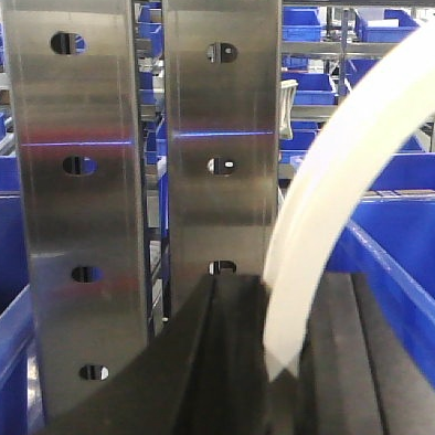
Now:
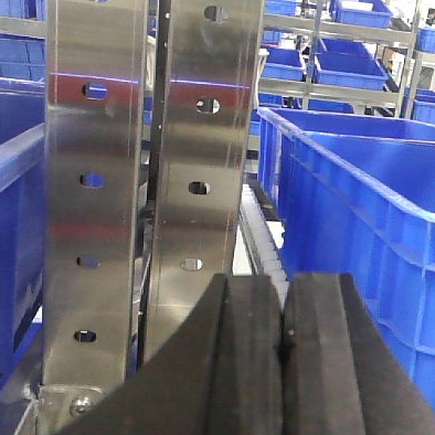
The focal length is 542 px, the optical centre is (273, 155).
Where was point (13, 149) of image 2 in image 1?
[7, 333]
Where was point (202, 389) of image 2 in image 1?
on the gripper
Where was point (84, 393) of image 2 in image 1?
out of view
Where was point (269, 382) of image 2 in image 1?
on the gripper
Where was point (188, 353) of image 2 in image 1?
on the gripper
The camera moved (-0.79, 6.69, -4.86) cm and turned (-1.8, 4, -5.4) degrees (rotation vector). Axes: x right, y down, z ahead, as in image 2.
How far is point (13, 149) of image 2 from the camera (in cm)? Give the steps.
In image 1: (7, 333)
Lens distortion: small
With the camera's turn undone = (7, 333) rotated by (1.8, -4, 5.4) degrees = (-54, 293)
Parallax in y = 293 - 149 = 144 px
Pixels from centre = 293 - 155 = 138 px
Depth = (focal length * move down - pixels from centre * move ahead) / parallax = (542 * 6.69 - 138 * (-4.86)) / 144 = (3625.98 - (-670.68)) / 144 = 4296.66 / 144 = 29.8 cm
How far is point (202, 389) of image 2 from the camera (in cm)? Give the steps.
In image 1: it moves with the camera, so can't triangulate
Estimated depth ≈ 7.6 cm
